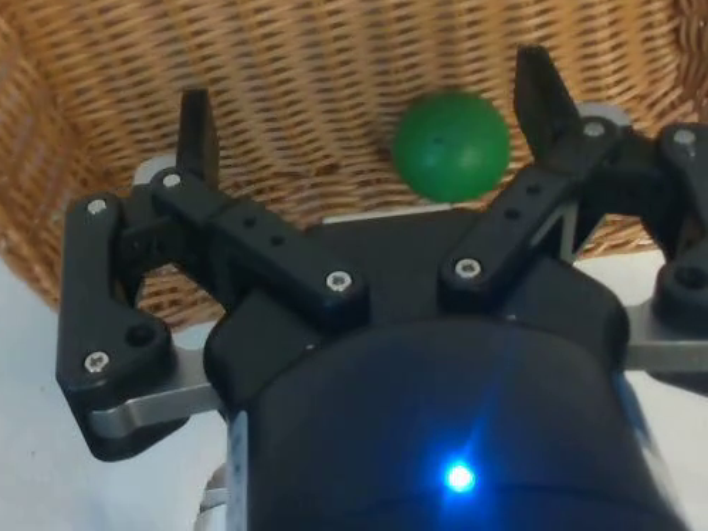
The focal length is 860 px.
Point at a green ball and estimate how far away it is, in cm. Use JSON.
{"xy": [450, 146], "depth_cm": 32.2}
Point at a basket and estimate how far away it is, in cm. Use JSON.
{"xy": [31, 27], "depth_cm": 32.4}
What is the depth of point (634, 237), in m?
0.325
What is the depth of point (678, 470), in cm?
52.2
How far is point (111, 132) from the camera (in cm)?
35.5
